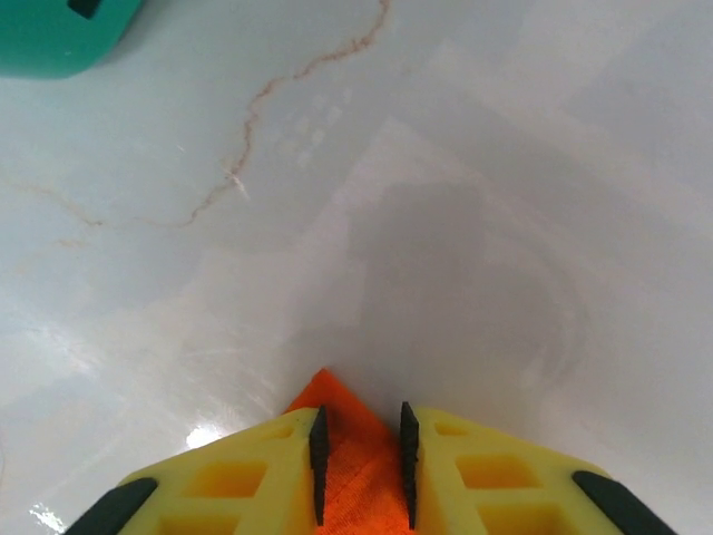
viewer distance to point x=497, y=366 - 90 mm
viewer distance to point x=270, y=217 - 94 mm
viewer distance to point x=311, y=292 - 94 mm
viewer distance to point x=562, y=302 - 88 mm
